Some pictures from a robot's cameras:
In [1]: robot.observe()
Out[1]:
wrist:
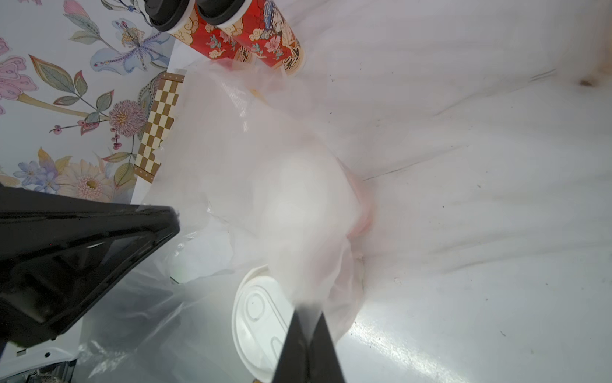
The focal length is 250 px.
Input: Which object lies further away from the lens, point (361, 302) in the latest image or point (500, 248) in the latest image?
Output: point (361, 302) in the latest image
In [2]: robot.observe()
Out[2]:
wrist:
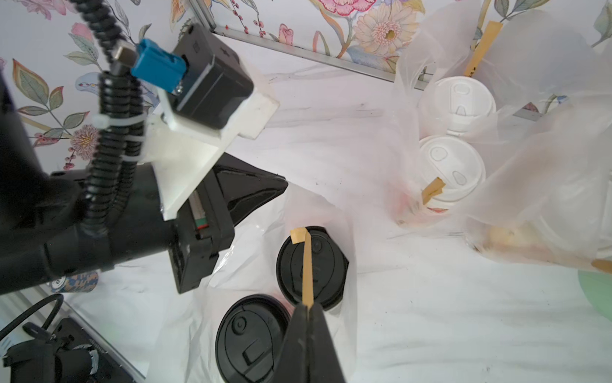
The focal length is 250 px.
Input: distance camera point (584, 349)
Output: 14.1 in
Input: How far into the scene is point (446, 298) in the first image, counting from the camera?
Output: 11.7 in
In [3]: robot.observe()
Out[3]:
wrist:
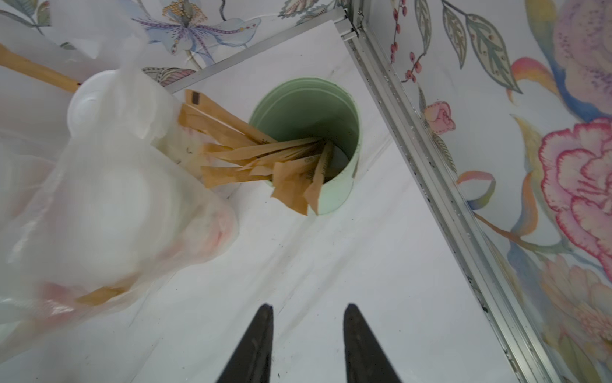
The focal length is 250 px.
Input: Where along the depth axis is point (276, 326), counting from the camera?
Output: 13.2 in
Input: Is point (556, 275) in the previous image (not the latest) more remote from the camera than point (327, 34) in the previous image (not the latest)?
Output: no
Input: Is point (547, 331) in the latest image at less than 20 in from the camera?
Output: yes
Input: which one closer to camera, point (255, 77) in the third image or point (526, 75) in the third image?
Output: point (526, 75) in the third image
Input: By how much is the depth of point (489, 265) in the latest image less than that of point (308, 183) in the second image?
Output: 6.2 in
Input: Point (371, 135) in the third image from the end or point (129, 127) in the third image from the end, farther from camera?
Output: point (129, 127) in the third image from the end
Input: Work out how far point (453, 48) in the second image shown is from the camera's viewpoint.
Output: 10.9 in
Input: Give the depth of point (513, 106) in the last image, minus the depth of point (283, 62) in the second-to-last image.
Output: -15.3 in
